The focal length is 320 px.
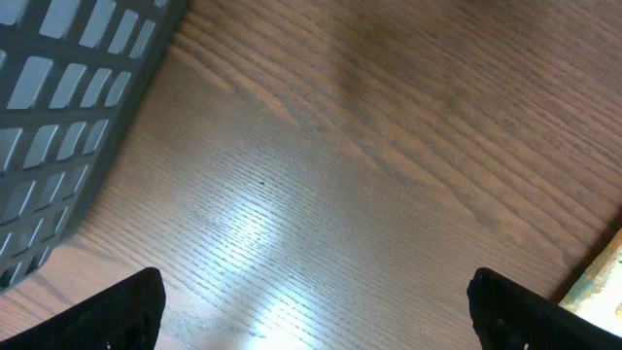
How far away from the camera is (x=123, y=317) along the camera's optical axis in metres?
0.076

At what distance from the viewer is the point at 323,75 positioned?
0.248 meters

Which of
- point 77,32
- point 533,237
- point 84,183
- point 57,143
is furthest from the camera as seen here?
point 533,237

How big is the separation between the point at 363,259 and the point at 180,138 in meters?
0.186

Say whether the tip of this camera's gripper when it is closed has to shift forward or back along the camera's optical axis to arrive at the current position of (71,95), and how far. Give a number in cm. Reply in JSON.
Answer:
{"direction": "forward", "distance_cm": 7.2}

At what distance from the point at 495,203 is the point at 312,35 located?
19.9 cm

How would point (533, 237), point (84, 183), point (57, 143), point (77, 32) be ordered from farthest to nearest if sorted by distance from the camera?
point (533, 237) → point (84, 183) → point (57, 143) → point (77, 32)

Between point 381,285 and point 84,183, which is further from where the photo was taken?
point 381,285

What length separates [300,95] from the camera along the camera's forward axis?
0.825 feet

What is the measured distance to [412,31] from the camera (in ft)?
0.781

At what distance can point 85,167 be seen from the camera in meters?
0.224

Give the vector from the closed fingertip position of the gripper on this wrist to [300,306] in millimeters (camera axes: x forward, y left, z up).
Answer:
(187, 10, -84)

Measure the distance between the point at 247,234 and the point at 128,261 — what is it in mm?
116

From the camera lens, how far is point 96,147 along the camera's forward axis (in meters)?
0.224

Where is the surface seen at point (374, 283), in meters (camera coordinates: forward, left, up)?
(0.274, -0.054, -0.094)

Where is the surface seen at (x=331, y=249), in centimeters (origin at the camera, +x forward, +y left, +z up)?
(27.2, -1.6, -6.3)

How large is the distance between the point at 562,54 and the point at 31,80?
32.9cm

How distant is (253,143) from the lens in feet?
0.855

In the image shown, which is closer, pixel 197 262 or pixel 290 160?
pixel 290 160

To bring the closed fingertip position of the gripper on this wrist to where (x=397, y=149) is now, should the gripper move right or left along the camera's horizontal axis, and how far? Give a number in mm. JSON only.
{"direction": "right", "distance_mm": 69}

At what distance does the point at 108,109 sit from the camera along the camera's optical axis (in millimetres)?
210

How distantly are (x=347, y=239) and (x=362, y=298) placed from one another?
0.185 feet

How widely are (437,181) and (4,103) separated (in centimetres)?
26.5

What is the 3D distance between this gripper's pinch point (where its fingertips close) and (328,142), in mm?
173

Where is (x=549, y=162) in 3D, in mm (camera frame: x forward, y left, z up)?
(247, -188, 10)

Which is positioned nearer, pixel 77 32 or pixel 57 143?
pixel 77 32

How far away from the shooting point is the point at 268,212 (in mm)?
270
